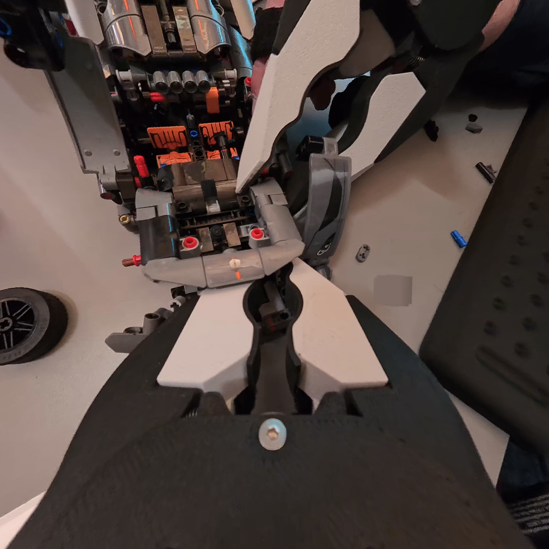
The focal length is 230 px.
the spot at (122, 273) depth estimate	6 in
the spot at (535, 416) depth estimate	6 in
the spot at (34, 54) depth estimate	3 in
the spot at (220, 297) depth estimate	4 in
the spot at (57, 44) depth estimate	3 in
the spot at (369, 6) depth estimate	4 in
